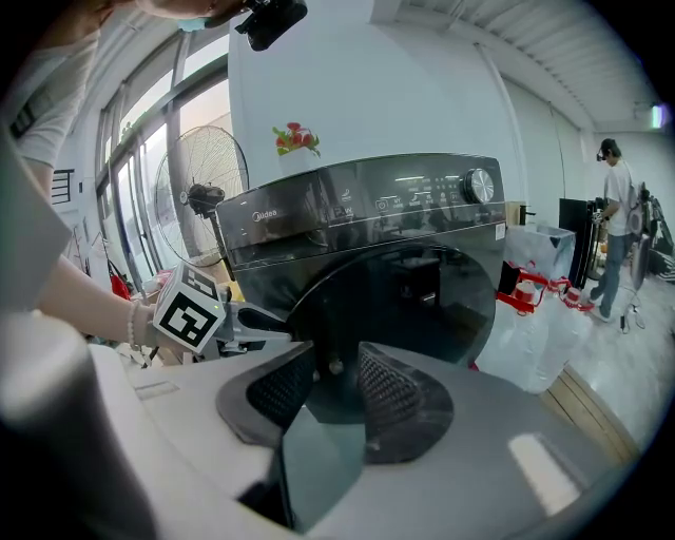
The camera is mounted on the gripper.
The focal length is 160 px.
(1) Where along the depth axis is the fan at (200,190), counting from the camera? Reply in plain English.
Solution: Roughly 652 mm.
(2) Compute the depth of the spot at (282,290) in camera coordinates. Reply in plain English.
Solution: 287 mm from the camera.
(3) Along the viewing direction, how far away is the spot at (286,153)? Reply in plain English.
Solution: The camera is 272 mm from the spot at (286,153).
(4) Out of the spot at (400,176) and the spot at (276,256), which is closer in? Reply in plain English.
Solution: The spot at (400,176), I think.
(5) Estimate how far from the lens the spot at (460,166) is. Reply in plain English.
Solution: I'd say 208 mm.
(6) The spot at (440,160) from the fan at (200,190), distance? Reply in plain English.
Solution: That's roughly 1026 mm.
